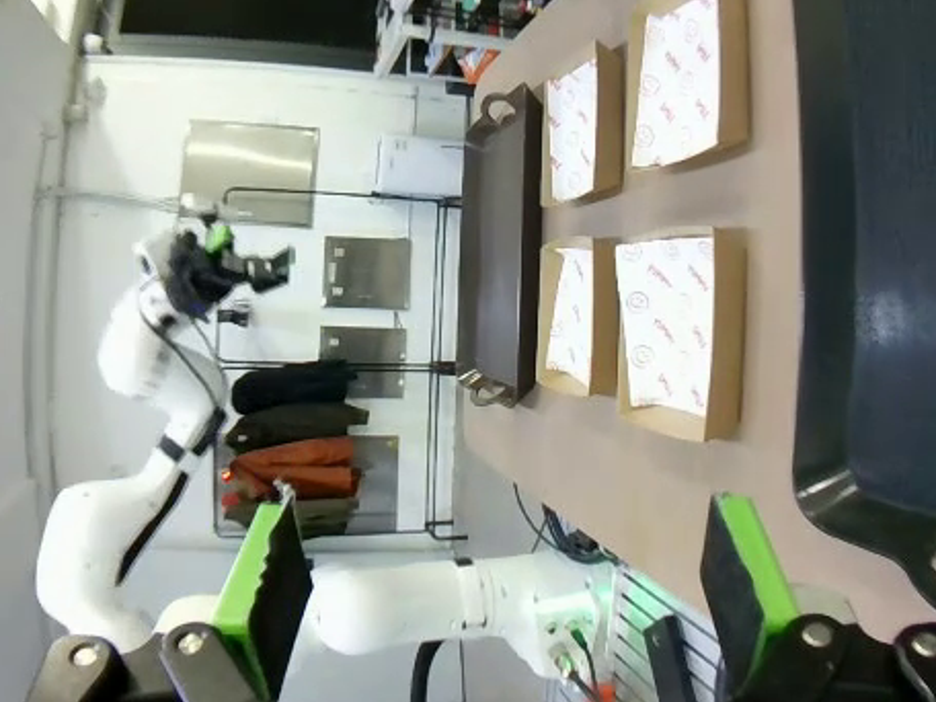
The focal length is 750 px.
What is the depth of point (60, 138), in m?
3.642
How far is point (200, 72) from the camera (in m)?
3.986
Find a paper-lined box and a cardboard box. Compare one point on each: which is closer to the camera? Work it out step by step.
Paper-lined box: at (678, 276), depth ≈ 52.3 cm
Cardboard box: at (551, 259), depth ≈ 78.9 cm
Compare the depths: 52.3 < 78.9
Closer to the camera: paper-lined box
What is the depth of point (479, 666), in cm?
389.4
